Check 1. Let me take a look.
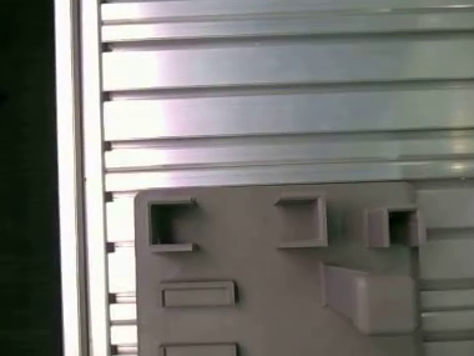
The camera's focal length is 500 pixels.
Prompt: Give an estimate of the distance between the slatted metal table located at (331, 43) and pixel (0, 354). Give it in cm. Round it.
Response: 116cm

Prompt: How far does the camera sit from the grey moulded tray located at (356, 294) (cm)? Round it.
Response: 25cm

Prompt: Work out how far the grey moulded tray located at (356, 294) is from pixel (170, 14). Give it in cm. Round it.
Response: 28cm

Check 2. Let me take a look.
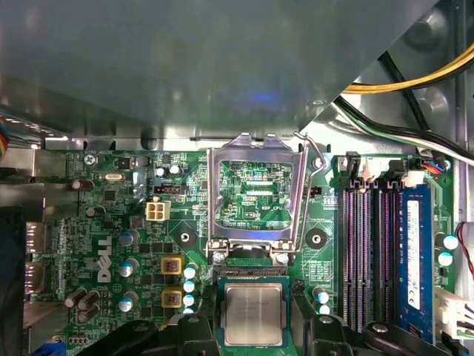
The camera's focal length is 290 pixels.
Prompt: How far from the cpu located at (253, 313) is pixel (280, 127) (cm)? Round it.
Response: 9cm

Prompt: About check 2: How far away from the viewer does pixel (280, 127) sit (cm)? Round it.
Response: 15cm

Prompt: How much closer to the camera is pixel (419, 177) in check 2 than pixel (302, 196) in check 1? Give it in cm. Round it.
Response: 20cm

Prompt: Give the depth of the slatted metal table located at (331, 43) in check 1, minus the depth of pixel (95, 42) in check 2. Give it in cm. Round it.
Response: 34cm

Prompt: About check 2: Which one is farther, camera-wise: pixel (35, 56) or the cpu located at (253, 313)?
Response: The cpu located at (253, 313)

